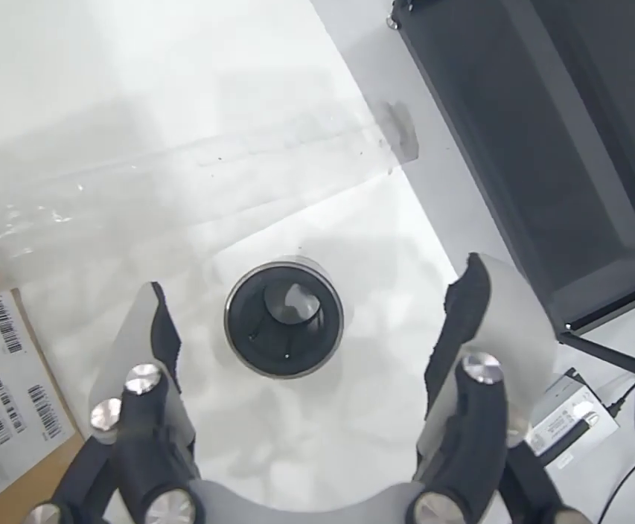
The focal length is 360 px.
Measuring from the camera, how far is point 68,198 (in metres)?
0.214

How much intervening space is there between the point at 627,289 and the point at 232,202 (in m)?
0.922

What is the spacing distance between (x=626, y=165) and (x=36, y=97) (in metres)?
0.564

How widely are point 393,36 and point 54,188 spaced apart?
821mm

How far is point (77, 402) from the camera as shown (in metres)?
0.223

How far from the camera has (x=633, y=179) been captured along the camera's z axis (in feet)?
1.309

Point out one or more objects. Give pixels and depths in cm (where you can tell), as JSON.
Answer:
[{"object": "clear plastic strip", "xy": [152, 180]}, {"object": "black metal rack", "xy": [561, 83], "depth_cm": 74.5}]

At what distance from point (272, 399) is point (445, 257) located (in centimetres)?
13.9

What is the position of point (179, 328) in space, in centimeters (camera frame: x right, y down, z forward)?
(-8.7, 4.2, 21.9)

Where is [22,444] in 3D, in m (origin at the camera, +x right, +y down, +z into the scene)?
(-0.161, 0.099, 0.181)

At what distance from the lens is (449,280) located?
0.215 m

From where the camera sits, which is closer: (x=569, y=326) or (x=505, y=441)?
(x=505, y=441)

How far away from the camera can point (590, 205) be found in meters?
0.751

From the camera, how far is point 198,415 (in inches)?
8.76

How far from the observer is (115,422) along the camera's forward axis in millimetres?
76

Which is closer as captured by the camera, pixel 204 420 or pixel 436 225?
pixel 204 420

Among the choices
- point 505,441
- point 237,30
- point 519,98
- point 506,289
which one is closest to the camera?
point 505,441

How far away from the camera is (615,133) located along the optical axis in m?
0.397
